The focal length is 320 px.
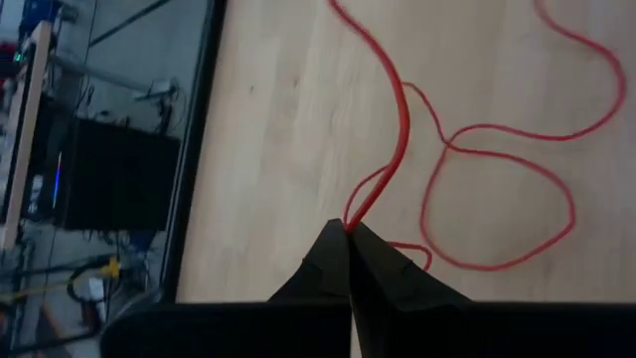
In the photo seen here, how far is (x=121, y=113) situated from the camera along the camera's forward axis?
2910mm

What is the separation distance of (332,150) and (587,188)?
0.17m

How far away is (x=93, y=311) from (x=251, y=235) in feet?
8.46

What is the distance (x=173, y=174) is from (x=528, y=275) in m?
2.15

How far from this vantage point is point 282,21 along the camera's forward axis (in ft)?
1.14

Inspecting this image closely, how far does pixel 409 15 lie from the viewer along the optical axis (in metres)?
0.25

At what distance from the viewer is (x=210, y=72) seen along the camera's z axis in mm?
423

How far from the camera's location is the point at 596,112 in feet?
0.55

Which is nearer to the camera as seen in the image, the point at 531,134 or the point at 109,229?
the point at 531,134

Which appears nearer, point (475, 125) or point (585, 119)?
point (585, 119)

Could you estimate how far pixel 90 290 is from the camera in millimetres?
2104

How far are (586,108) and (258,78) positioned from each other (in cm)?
29.6

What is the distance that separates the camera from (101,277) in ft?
6.88

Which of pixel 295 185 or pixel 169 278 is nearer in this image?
pixel 295 185

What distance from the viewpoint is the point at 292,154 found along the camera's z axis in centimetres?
31.2

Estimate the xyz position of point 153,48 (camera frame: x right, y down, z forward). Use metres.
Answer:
(-1.374, -1.101, 2.632)

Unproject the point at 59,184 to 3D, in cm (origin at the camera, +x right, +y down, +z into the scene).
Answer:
(-149.1, 1.5, 181.9)
